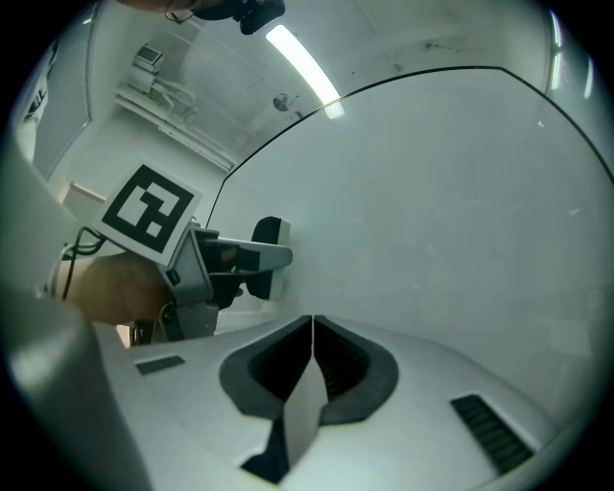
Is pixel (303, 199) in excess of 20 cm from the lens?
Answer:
yes
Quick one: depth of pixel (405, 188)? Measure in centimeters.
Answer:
14.7 cm
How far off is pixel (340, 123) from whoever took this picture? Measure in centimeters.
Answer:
26.1 cm
